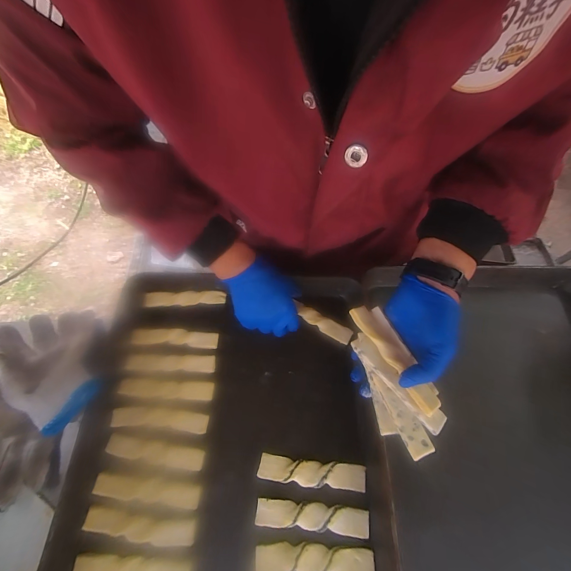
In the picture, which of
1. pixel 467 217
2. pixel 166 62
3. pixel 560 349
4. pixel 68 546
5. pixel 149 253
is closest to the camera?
pixel 166 62

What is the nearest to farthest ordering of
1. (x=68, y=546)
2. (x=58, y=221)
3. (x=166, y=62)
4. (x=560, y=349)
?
(x=166, y=62) < (x=68, y=546) < (x=560, y=349) < (x=58, y=221)

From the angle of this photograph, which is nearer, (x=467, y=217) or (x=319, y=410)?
(x=467, y=217)

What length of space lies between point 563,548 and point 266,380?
17.33 inches

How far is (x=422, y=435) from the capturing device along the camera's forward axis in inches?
11.86

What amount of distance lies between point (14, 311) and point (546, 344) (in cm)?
267.9

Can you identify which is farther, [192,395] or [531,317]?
[531,317]

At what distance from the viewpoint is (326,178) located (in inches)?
7.61

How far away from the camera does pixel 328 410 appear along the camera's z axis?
41.3 centimetres

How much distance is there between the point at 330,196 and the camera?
20.0cm

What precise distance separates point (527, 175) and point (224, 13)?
0.937 feet

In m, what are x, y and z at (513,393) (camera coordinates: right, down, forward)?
(0.360, 0.170, 0.442)

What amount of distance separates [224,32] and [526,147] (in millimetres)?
280

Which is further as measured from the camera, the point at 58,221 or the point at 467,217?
the point at 58,221

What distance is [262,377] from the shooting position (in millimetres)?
442

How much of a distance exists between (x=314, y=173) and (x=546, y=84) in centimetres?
15.2

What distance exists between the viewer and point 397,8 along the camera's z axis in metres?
0.12

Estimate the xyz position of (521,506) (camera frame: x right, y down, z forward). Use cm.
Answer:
(32.9, 30.8, 39.0)

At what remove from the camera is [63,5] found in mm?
170

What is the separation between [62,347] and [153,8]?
46.2 cm

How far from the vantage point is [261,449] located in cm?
39.2

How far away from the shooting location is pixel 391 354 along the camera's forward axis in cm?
32.3

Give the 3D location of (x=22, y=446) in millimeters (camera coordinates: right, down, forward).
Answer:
(-361, 220, 384)
